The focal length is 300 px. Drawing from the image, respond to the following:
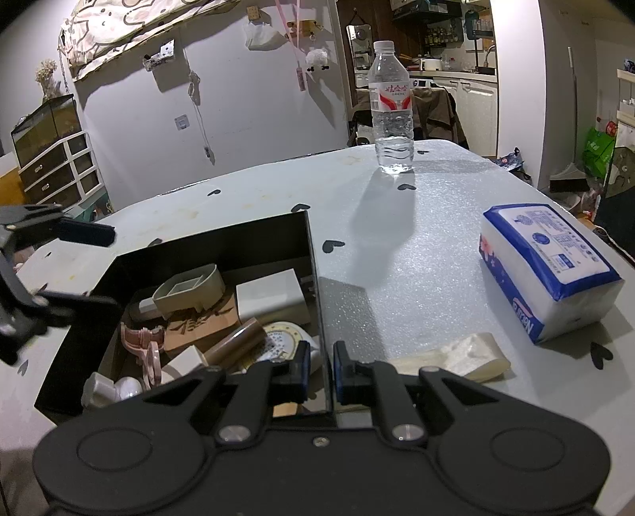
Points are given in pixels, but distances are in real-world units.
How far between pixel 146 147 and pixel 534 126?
6.336 feet

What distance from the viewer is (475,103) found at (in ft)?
5.276

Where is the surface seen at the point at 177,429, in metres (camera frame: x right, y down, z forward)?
(-0.031, 0.033, 0.051)

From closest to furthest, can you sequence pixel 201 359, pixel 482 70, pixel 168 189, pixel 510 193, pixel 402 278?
pixel 201 359, pixel 402 278, pixel 510 193, pixel 168 189, pixel 482 70

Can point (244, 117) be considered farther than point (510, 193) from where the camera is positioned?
Yes

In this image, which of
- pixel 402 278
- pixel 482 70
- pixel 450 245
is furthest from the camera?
pixel 482 70

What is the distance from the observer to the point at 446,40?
6.831 feet

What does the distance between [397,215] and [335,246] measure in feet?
0.311

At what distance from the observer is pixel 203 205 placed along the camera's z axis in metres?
0.490

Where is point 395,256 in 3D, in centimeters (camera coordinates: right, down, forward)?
(7.1, -1.9, 28.7)

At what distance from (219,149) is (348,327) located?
3.679 ft

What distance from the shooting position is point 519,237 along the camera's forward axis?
0.631 ft

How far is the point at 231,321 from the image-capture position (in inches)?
8.17

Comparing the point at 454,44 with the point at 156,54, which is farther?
the point at 454,44

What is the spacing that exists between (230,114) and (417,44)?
2.801m

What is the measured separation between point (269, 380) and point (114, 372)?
0.684 ft

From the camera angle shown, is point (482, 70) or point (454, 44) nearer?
point (482, 70)

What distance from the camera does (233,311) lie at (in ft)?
0.716

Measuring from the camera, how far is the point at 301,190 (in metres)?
0.458

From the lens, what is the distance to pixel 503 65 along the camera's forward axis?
1166 mm

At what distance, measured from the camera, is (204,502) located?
3.5 cm

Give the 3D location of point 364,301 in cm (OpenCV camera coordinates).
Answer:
(3.4, 2.2, 24.5)

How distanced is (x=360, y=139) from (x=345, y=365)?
1.164m
